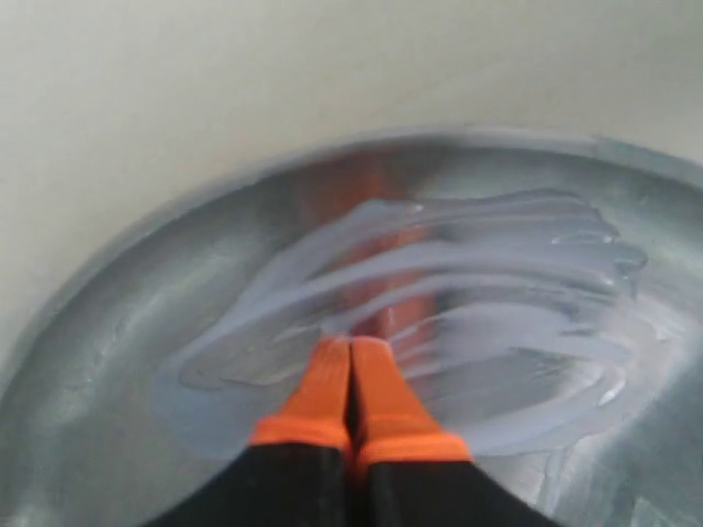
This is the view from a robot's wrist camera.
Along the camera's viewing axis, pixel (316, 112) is 12.4 cm out.
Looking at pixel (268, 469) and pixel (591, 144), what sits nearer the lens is pixel (268, 469).
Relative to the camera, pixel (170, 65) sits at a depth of 12.6 cm.
